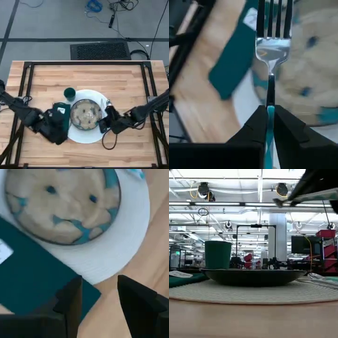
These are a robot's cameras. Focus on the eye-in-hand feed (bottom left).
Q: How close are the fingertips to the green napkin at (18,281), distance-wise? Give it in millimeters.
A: 201 millimeters
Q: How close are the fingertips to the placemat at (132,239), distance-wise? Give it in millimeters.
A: 233 millimeters
